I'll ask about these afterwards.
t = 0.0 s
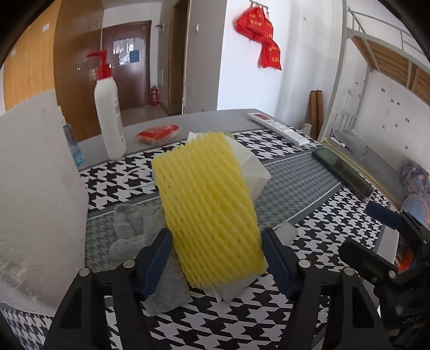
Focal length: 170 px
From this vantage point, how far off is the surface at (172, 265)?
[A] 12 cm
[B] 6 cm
[A] 12 cm
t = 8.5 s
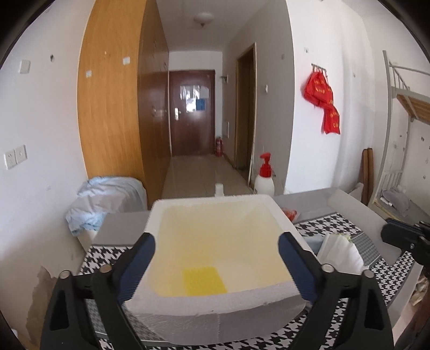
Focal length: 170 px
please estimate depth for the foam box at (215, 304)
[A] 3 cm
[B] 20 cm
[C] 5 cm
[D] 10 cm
[D] 10 cm
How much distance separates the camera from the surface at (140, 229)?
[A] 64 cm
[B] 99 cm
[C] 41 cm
[C] 41 cm
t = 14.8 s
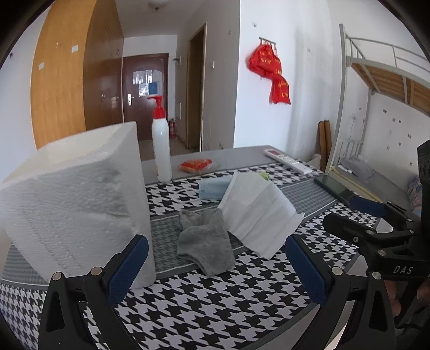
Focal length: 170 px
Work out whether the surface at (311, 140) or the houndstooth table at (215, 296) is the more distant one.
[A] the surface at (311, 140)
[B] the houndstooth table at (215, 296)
[A] the surface at (311, 140)
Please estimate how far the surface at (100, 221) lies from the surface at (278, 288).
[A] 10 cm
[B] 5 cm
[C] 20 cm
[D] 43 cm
[C] 20 cm
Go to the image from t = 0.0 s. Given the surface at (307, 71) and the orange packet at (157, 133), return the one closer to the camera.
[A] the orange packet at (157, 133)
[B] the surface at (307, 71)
[A] the orange packet at (157, 133)
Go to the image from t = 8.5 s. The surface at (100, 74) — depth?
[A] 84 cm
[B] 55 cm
[A] 84 cm
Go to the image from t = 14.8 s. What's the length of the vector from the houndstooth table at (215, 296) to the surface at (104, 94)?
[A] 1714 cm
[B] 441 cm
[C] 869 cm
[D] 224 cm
[D] 224 cm
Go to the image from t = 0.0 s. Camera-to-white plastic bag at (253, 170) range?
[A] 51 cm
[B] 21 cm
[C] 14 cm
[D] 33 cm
[C] 14 cm
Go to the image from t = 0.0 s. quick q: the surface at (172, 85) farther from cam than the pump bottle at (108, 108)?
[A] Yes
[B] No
[A] Yes
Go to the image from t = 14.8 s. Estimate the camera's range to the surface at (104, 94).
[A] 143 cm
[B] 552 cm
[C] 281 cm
[A] 143 cm
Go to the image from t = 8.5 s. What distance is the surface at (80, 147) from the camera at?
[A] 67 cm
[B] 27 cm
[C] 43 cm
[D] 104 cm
[D] 104 cm
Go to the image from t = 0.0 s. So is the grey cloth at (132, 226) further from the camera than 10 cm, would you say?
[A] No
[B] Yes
[B] Yes
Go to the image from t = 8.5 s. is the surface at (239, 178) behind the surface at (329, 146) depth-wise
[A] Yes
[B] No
[A] Yes
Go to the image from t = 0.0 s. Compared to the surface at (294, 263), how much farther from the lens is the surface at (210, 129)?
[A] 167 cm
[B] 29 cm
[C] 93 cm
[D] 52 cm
[B] 29 cm
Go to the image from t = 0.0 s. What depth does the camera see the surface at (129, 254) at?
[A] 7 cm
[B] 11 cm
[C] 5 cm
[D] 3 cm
[B] 11 cm
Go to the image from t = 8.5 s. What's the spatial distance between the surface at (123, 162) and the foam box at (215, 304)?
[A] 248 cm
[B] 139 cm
[B] 139 cm
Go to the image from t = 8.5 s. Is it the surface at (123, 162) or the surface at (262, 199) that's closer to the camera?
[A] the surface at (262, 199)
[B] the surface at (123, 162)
[A] the surface at (262, 199)
